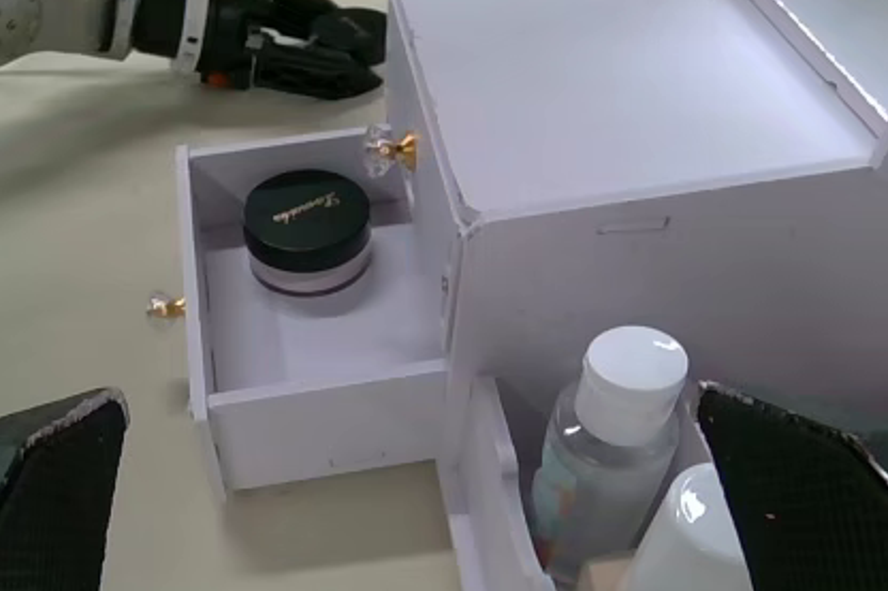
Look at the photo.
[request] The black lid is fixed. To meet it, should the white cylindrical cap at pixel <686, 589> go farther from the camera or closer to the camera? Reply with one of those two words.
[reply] farther
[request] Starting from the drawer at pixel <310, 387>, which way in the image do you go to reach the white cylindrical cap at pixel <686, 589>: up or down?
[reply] down
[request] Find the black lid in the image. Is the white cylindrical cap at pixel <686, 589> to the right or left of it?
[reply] right
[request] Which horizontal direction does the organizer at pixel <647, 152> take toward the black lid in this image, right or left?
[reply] left
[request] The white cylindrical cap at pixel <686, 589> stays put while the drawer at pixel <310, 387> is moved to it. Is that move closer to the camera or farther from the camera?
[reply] closer
